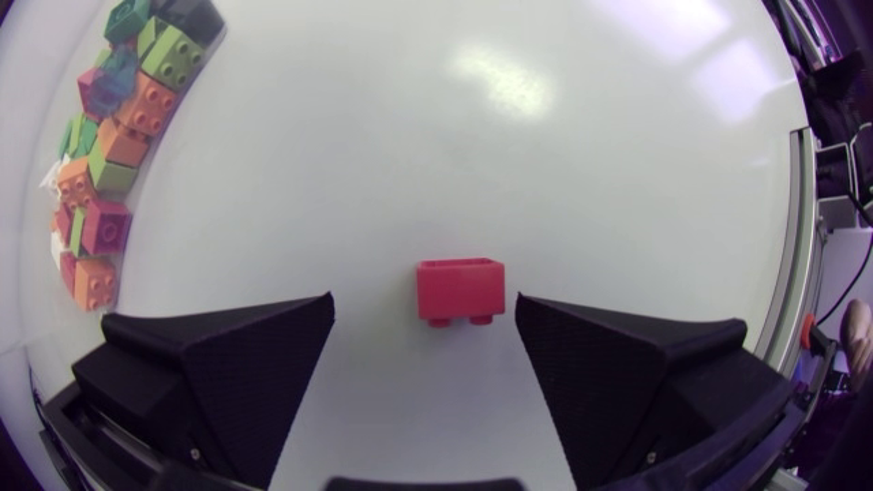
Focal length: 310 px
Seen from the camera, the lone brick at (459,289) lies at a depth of 0.108 m.
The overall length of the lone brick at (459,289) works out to 0.032 m.
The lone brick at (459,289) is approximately 0.022 m in width.
